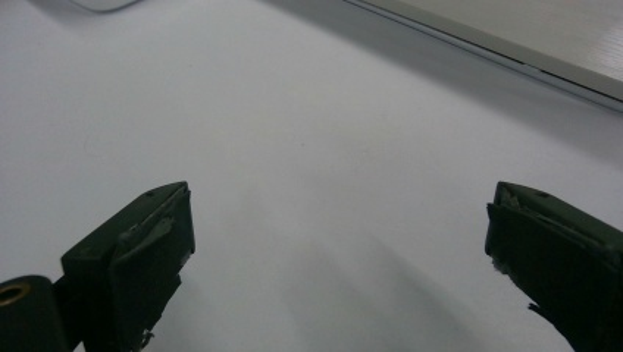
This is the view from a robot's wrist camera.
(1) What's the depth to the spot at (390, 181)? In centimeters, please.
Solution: That's 16.0cm.
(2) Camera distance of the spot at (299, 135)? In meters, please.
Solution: The depth is 0.181m.
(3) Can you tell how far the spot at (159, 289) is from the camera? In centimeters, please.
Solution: About 7.1cm.
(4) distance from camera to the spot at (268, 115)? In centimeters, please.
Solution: That's 19.2cm.
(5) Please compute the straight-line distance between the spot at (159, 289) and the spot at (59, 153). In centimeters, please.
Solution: Estimated: 16.0cm.
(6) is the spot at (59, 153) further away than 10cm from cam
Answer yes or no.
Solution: Yes.
